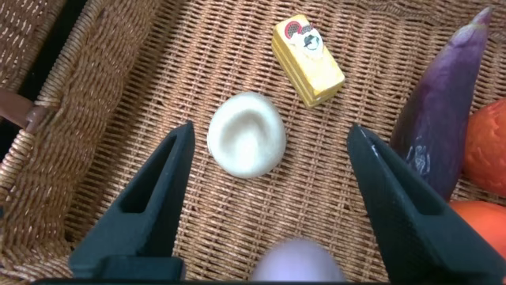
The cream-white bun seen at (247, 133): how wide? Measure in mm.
Close to 58mm.
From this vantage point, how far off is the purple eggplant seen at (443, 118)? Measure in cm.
The purple eggplant seen at (443, 118) sits about 17.3cm away.
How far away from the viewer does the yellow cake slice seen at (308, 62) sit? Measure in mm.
Roughly 185mm from the viewpoint.
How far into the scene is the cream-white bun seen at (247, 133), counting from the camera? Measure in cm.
18.4cm from the camera.
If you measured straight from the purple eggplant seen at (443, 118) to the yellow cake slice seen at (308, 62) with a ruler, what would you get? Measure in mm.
Roughly 100mm.
